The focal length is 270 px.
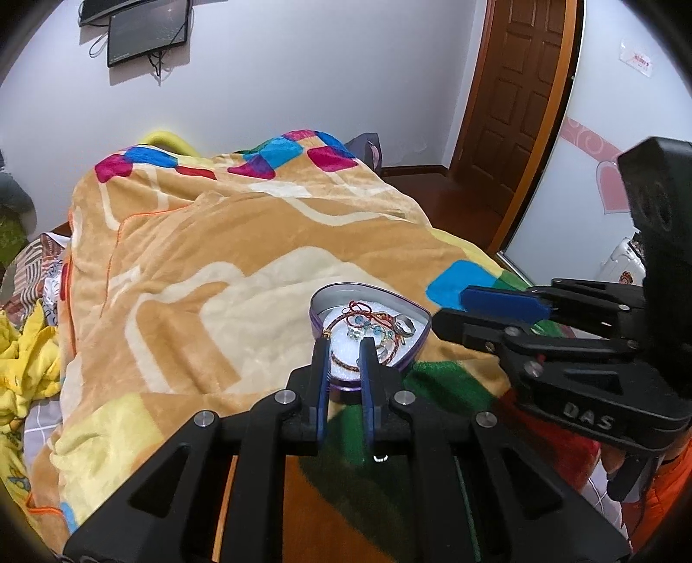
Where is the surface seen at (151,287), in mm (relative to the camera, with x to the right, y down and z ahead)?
(-208, 9, 228)

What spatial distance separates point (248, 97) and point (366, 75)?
0.70 m

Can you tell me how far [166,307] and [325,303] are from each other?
15.6 centimetres

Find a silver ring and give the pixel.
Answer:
(404, 325)

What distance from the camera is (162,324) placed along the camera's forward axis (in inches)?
7.83

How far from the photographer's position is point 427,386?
0.19 m

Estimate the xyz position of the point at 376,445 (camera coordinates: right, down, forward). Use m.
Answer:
(0.009, 0.048, 0.066)

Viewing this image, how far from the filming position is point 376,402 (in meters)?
0.08

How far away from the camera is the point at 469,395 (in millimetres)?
183

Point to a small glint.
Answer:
(379,457)

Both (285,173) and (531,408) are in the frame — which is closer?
(531,408)

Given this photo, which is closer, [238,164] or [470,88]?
[238,164]

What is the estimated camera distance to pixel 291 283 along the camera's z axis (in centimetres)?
26.8

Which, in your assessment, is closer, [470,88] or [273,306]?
[273,306]

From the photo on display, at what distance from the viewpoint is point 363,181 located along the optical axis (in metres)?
0.63

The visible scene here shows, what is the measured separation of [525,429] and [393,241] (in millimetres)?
259

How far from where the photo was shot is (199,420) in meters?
0.06

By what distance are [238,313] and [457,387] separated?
202mm

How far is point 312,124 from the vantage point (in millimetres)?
1332
